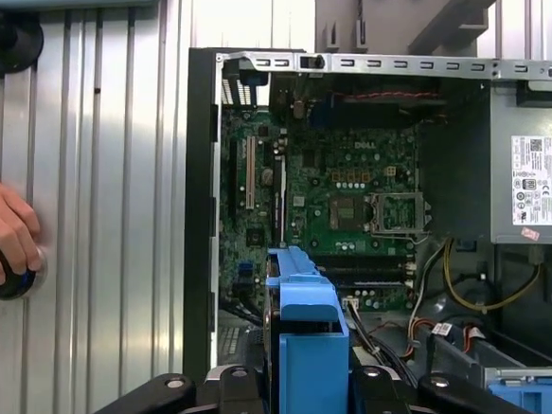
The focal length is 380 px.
[INFO] how much farther pixel x=93, y=227 is than the blue carrier at x=311, y=341: 35.3 cm
[INFO] depth to pixel x=3, y=3: 43.7 cm
[INFO] est. distance pixel x=2, y=46 to the blue carrier at x=311, y=341: 53.9 cm
[INFO] pixel x=104, y=81 distance from pixel x=148, y=234: 20.1 cm
